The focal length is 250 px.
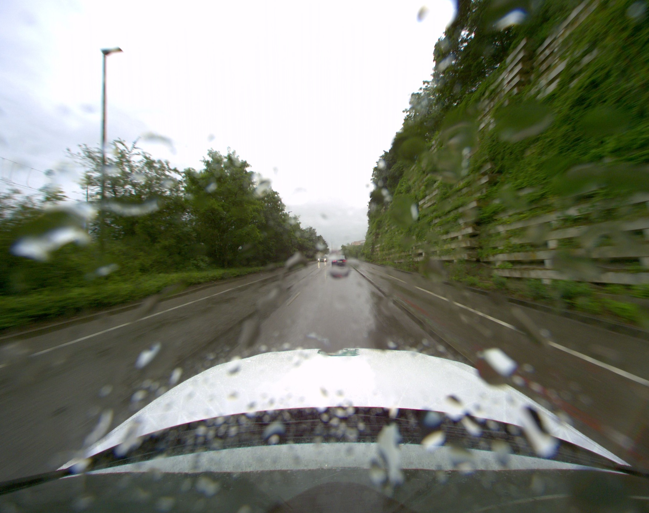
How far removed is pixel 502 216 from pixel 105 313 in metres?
13.2

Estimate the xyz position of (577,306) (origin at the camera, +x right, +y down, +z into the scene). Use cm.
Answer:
(516, 100, 498)

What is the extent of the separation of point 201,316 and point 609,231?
10.1 meters

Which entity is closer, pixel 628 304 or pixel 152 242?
pixel 628 304

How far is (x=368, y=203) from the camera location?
2578 inches

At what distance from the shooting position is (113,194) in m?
12.4

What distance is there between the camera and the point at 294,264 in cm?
3623

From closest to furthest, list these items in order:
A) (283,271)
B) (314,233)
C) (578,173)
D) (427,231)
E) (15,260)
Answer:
(15,260) → (578,173) → (427,231) → (283,271) → (314,233)

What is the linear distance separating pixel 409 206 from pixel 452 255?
11610mm

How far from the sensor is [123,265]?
32.8 feet

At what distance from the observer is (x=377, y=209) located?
170 feet

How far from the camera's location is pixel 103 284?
27.1ft

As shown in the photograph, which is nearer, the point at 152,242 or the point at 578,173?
the point at 578,173

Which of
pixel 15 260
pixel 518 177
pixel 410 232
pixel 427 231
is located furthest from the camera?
pixel 410 232

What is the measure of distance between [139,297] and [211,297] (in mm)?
2081

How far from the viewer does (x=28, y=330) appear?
5155mm

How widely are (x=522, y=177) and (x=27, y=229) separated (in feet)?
48.1

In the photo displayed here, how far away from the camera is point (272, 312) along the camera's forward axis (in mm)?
6680

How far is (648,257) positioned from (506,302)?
2701 mm

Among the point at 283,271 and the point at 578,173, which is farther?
the point at 283,271

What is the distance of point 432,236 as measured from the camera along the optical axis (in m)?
15.3

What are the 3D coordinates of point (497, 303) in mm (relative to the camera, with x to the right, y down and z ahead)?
(4377, 1170, 6225)

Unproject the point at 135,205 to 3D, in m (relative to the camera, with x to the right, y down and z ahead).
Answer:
(-8.63, -2.30, 12.01)
